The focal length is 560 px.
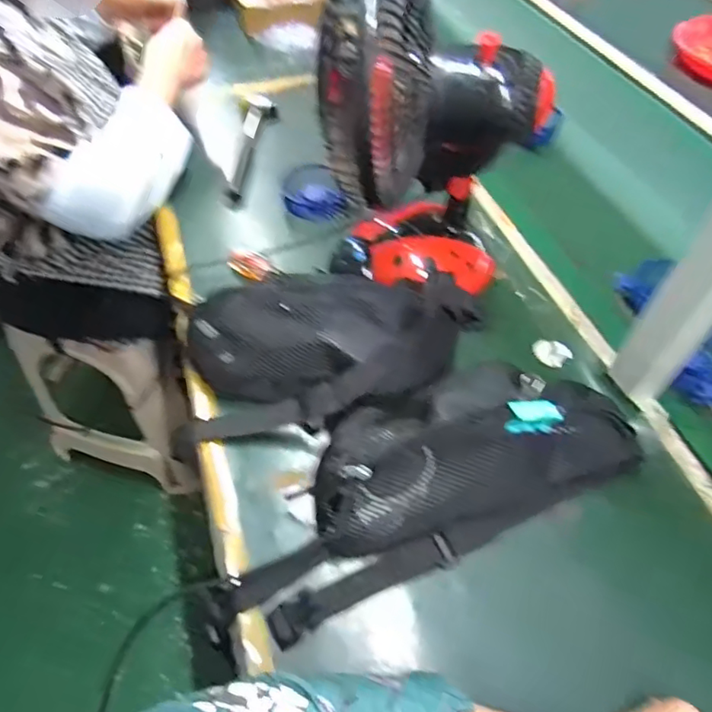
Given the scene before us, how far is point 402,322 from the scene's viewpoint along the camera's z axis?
1.785 feet

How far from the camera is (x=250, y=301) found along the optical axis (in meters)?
0.57

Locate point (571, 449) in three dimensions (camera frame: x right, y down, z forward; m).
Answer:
(0.185, 0.081, 0.483)

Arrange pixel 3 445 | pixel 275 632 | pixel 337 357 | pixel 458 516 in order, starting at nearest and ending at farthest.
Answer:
pixel 275 632 < pixel 458 516 < pixel 337 357 < pixel 3 445

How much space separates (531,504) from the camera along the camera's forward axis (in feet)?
1.59

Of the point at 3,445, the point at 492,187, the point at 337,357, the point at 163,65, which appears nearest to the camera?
the point at 337,357

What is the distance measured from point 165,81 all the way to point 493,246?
1.581 ft

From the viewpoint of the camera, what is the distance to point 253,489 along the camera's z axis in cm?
50.7

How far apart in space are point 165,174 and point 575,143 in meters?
0.68

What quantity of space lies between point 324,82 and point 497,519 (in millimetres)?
387

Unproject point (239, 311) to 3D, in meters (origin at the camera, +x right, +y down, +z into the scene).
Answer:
(-0.118, -0.044, 0.565)

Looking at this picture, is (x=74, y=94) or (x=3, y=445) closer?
(x=74, y=94)

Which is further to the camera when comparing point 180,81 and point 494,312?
point 180,81

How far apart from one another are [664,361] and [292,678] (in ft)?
1.35

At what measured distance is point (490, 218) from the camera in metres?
0.71

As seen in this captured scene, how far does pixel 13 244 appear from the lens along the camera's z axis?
716 mm

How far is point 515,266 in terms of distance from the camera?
0.67m

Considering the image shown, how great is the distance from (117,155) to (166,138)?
3.09 inches

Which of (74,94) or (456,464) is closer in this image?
(456,464)

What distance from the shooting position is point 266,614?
43.4cm

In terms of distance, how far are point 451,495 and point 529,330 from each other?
0.24 meters

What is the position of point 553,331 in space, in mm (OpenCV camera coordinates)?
(216, -26, 617)

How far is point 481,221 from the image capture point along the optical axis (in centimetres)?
70.8
